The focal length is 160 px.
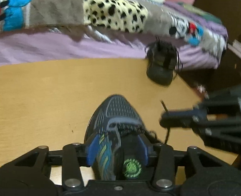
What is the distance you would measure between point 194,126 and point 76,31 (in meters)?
0.48

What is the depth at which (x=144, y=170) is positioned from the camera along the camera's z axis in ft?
0.64

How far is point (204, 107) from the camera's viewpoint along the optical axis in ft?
0.56

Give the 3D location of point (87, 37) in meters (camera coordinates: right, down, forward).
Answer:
(-0.119, -0.220, 0.519)

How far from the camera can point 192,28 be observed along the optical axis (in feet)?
2.57

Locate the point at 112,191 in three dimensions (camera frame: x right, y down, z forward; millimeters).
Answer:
(-3, 40, 57)

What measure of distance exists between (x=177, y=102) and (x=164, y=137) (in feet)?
0.53

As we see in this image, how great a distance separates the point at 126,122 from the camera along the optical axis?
9.94 inches

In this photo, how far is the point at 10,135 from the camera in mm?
228

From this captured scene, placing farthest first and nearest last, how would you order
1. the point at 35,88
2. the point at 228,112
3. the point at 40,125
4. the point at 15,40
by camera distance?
the point at 15,40 → the point at 35,88 → the point at 40,125 → the point at 228,112

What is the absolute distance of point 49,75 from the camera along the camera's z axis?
1.236ft

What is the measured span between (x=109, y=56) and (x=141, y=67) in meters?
0.14

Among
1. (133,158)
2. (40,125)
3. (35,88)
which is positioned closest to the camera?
(133,158)

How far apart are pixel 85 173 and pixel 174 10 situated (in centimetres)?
138.6

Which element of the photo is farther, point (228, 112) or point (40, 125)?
point (40, 125)

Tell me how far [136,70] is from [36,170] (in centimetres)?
48.9

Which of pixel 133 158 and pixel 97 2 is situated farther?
pixel 97 2

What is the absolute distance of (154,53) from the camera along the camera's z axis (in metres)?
0.49

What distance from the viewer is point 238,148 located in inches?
4.33

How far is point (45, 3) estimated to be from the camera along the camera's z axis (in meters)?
0.37

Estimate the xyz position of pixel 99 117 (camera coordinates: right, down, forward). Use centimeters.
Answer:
(-3.6, 3.3, 26.0)

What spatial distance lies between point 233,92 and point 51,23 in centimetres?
49.6

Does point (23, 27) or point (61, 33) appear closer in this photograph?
point (23, 27)
